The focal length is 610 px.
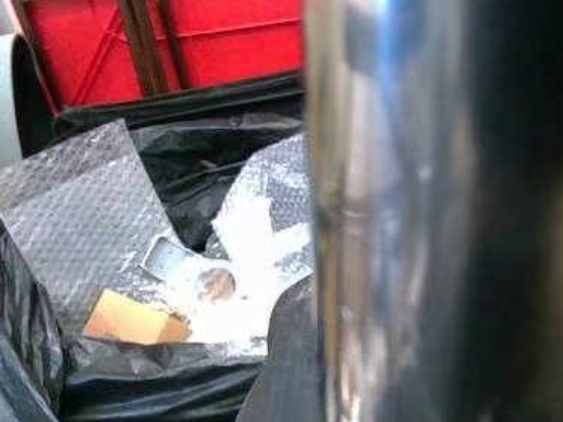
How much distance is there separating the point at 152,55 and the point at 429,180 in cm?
97.4

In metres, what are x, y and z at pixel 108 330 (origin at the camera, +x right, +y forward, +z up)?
(-0.173, 0.617, -0.119)

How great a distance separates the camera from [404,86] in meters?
0.050

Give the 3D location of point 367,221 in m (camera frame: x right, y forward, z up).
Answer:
(0.008, 0.056, -0.001)

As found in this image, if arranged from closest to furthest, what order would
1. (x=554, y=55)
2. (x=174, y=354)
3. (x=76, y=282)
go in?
(x=554, y=55) → (x=174, y=354) → (x=76, y=282)

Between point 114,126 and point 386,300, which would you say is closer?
point 386,300

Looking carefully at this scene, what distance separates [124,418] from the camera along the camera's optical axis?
46.5cm

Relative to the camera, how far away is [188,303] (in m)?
0.663

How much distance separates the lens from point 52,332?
1.711ft

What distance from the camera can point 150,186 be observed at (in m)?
0.684

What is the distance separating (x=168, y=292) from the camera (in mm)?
668

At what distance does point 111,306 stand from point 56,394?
0.534 ft

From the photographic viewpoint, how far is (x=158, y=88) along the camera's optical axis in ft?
3.249

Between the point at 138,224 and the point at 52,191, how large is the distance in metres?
0.097

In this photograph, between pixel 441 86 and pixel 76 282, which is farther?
pixel 76 282

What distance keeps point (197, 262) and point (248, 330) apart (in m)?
0.173

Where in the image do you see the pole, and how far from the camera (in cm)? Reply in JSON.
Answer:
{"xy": [510, 186], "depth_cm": 5.0}

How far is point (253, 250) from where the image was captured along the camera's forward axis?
56.2 centimetres
